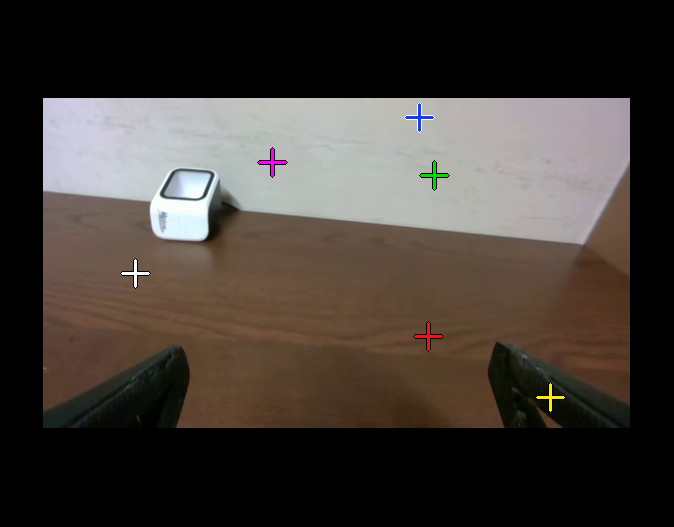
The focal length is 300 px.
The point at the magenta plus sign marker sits 56.0 centimeters from the camera.
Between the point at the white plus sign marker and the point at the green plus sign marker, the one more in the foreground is the point at the white plus sign marker.
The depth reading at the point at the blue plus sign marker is 52.0 centimeters.
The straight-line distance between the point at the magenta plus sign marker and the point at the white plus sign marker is 30.0 centimeters.
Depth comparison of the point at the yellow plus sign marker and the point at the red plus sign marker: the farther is the point at the red plus sign marker.
